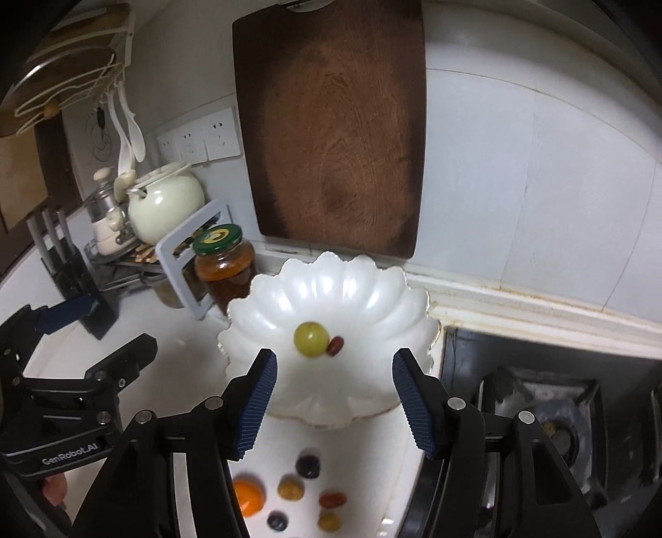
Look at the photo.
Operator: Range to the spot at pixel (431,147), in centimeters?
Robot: About 27.7 cm
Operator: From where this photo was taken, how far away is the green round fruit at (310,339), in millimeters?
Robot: About 323 mm
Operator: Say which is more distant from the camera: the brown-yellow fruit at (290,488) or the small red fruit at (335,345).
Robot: The small red fruit
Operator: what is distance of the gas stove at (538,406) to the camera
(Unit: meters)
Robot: About 0.200 m
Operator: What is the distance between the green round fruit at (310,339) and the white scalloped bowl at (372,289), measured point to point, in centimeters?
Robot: About 14.0 cm
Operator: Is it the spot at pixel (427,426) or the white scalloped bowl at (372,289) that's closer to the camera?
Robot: The spot at pixel (427,426)
